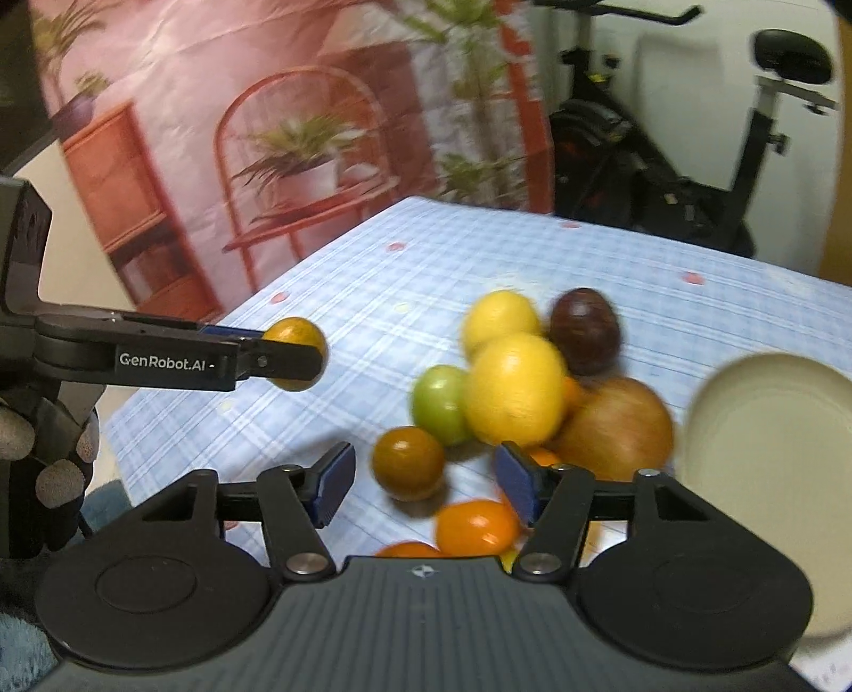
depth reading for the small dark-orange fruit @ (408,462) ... 194 millimeters
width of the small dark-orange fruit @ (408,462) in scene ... 40 millimeters
